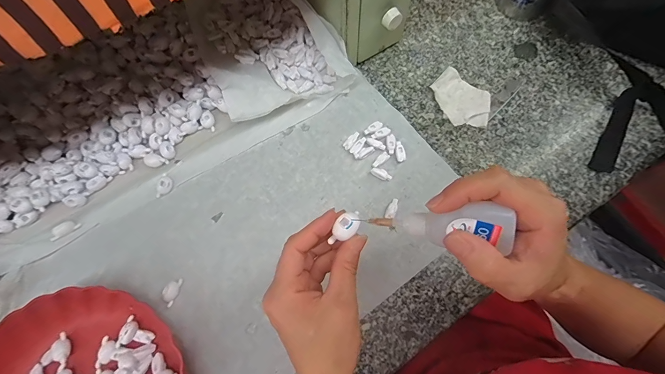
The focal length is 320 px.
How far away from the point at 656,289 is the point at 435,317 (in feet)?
2.804

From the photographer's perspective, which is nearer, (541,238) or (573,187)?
(541,238)

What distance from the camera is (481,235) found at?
0.638 feet

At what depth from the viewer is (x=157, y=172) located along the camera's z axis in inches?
17.38

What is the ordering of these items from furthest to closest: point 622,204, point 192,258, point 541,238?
point 622,204, point 192,258, point 541,238

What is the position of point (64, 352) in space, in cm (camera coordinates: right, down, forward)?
(-30.7, 19.0, 36.4)

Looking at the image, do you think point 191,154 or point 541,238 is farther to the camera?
point 191,154

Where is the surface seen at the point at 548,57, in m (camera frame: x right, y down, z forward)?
(0.336, -0.201, 0.495)

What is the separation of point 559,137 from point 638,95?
0.133 m

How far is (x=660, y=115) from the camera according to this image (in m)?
0.452

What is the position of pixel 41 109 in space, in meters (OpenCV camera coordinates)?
(-0.390, -0.104, 0.427)

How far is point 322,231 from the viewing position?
24.1 centimetres

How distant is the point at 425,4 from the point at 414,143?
26.2 cm

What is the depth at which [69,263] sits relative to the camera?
1.334 feet

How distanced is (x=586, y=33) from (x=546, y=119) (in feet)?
0.449

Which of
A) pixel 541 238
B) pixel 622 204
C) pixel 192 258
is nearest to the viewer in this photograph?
pixel 541 238

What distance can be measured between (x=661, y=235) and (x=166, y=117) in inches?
52.79

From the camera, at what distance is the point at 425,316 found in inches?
15.02

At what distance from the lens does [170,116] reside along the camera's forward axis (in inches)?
17.11

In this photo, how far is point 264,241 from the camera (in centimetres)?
41.4

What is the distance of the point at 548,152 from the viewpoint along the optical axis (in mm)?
445

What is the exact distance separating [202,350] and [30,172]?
31.6 cm

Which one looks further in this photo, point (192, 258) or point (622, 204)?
point (622, 204)
